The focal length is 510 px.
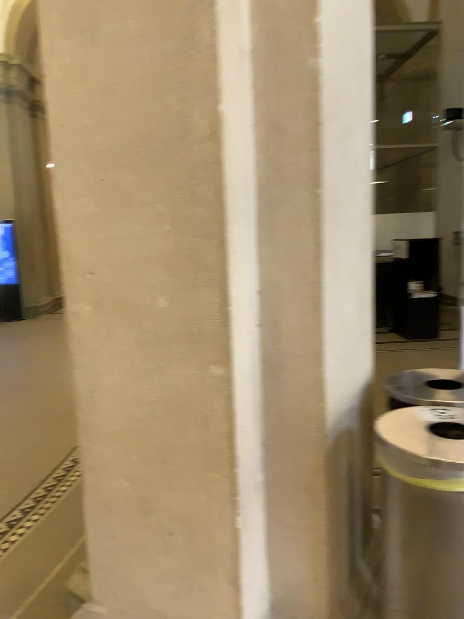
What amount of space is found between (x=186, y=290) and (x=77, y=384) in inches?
18.8

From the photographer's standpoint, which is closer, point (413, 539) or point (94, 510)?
point (413, 539)

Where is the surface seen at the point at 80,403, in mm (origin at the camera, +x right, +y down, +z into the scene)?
(-451, 283, 1512)

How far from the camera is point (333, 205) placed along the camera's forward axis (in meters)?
1.36

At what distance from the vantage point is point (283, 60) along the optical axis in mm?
1267

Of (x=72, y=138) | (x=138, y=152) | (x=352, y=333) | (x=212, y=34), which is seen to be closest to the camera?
(x=212, y=34)

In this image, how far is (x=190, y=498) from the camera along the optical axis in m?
1.38

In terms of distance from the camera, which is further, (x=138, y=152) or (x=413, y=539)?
(x=413, y=539)

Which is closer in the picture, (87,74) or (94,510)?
(87,74)

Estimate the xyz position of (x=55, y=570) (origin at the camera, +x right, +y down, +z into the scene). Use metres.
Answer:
(-0.76, 1.12, 2.20)

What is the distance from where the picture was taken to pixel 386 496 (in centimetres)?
146

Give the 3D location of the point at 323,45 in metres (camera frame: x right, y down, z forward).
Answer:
(0.23, -0.65, 1.28)

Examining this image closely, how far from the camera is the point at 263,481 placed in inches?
57.7

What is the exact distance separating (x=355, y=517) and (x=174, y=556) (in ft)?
2.01

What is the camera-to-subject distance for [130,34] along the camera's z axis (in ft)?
4.08

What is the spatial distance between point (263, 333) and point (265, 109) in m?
0.59

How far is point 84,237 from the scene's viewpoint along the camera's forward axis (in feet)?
4.61

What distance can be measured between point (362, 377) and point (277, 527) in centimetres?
54

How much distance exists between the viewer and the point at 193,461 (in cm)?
135

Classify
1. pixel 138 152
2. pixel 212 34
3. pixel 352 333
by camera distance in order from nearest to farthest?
pixel 212 34
pixel 138 152
pixel 352 333

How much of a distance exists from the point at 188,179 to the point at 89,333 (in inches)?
20.8

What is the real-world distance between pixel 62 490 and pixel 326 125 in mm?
2480

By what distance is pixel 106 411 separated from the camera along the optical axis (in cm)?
146
